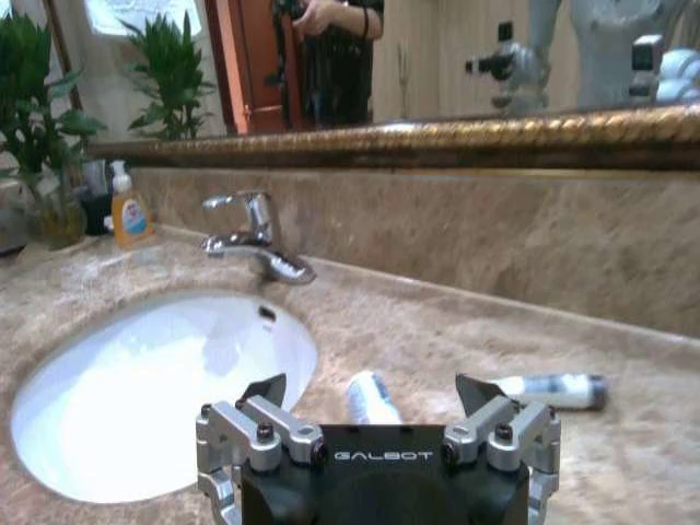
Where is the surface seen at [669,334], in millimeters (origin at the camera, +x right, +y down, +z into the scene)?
(337, 50, 374)

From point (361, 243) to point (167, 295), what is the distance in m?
0.39

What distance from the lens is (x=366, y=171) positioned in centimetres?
55.7

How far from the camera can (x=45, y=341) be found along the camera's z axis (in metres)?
0.57

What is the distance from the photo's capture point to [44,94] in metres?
0.96

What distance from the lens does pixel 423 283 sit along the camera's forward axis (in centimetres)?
54.0

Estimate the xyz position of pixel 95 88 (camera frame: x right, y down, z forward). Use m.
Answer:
(-0.944, -0.504, 1.299)

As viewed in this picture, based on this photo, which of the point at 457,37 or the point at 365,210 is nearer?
the point at 365,210

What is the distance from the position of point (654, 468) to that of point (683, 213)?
0.20 m

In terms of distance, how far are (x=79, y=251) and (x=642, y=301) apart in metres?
1.19

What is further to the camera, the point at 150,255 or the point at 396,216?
the point at 150,255

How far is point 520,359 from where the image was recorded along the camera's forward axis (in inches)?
14.96

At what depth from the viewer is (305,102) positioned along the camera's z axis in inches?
59.44

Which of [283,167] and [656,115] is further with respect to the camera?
[283,167]

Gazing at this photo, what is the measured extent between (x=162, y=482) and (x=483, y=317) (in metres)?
0.38

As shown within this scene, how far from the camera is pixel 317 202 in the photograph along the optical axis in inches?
25.02

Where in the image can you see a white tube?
(372, 397)

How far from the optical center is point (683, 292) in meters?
0.36
